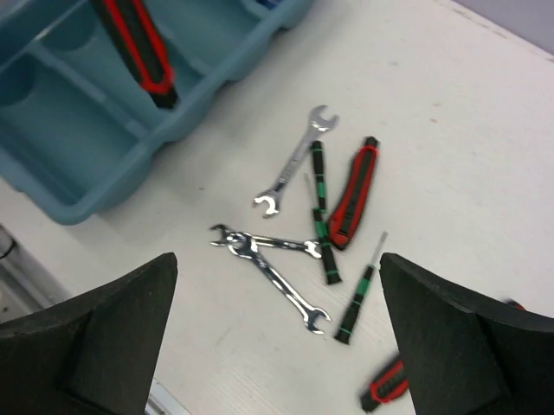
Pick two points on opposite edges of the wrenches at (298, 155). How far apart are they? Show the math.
Physical size ≈ 14.6 cm
Edge pixels: (267, 203), (323, 118)
Size in pixels = sqrt((323 - 267)^2 + (203 - 118)^2) = 102 px
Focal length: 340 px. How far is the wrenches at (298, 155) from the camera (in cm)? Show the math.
Distance = focal length * physical size / size in pixels = 340 * 14.6 / 102 = 48.7 cm
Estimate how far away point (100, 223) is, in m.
0.444
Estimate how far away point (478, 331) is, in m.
0.076
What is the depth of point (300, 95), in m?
0.493
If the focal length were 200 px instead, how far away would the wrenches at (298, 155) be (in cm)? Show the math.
Distance = focal length * physical size / size in pixels = 200 * 14.6 / 102 = 28.6 cm
